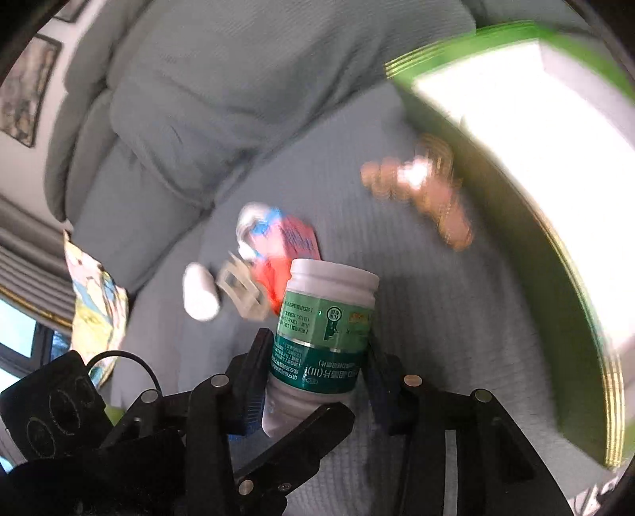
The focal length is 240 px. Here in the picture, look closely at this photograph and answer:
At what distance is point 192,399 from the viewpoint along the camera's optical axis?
0.067 metres

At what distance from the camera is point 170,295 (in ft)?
1.428

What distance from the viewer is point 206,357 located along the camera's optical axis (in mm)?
267

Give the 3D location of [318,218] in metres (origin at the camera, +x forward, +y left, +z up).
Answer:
(0.232, -0.002, 0.050)

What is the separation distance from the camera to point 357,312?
0.097m

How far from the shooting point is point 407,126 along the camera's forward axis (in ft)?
0.666

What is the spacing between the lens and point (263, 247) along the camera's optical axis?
7.16 inches

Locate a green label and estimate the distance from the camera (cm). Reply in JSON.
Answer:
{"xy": [324, 330], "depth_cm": 9.4}

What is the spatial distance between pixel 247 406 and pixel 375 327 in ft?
0.335

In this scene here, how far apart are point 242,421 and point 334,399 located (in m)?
0.043

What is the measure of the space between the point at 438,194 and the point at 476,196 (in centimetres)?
3.1

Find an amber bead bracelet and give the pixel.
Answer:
[429, 195]

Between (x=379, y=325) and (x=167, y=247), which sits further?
(x=167, y=247)

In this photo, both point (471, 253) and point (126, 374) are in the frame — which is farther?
point (126, 374)

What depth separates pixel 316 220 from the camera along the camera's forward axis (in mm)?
232

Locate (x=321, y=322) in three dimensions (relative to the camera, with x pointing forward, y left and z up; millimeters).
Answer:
(94, -2, -21)

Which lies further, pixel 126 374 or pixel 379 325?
pixel 126 374

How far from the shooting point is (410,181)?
132mm

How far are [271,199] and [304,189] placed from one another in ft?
0.200
